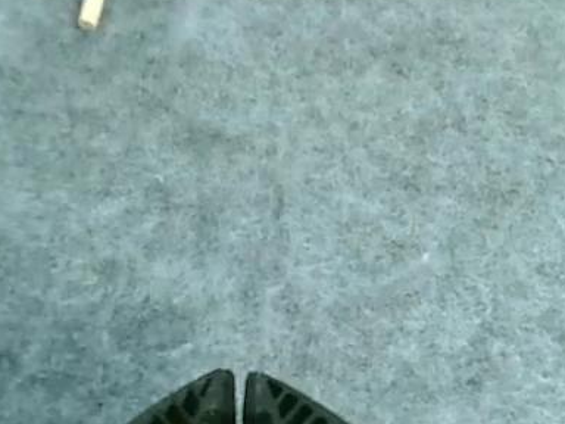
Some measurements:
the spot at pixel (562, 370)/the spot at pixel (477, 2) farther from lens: spot at pixel (477, 2)
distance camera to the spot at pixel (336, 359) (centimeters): 17
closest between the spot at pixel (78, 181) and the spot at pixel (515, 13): spot at pixel (78, 181)
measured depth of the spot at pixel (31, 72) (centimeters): 19
